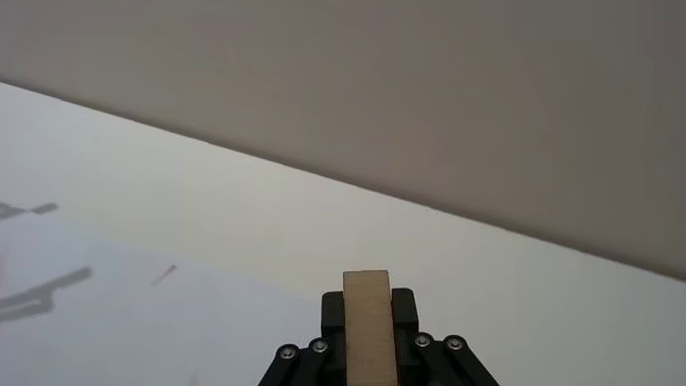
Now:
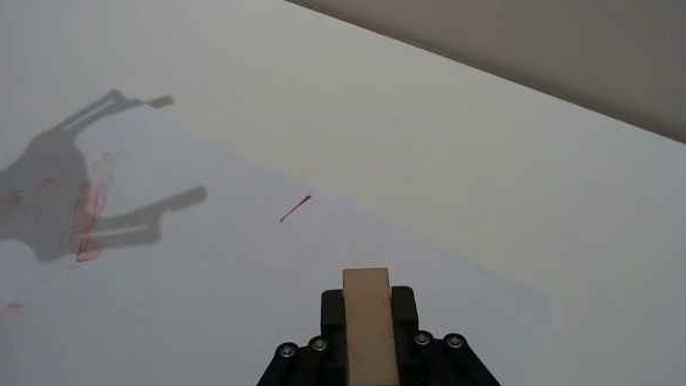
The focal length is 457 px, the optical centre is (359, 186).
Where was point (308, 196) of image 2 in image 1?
[174, 265]
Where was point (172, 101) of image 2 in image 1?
[56, 207]
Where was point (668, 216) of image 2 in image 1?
[417, 252]
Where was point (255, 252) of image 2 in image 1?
[133, 307]
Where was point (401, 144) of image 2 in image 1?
[241, 224]
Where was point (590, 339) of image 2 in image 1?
hidden
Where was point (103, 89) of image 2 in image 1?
out of view
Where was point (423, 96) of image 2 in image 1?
[257, 190]
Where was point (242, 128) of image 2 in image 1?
[118, 222]
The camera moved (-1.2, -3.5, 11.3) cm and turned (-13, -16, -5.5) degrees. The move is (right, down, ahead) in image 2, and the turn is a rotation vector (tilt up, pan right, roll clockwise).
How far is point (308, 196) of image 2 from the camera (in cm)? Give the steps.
Match in image 1: (174, 265)
Lens distortion: small
Without the rotation = (174, 265) rotated by (13, 16, 5.5) degrees = (311, 147)
Shift in y = 147 - 196 = -49 px
Pixels from centre = 147 - 186 = -39 px
Depth = (focal length · move down - pixels from centre · move ahead) / shift = (457 · (-3.5) - (-39) · 11.3) / (-49) = (-1599.5 - (-440.7)) / (-49) = -1158.8 / (-49) = 23.6 cm
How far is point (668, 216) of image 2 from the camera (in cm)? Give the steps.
Match in image 1: (417, 252)
Lens distortion: small
Without the rotation = (417, 252) rotated by (13, 16, 5.5) degrees = (552, 160)
Shift in x = 552 - 668 = -116 px
Pixels from centre = 552 - 359 = 193 px
Depth = (focal length · move right - pixels from centre · move ahead) / shift = (457 · (-1.2) - 193 · 11.3) / (-116) = (-548.4 - 2180.9) / (-116) = -2729.3 / (-116) = 23.5 cm
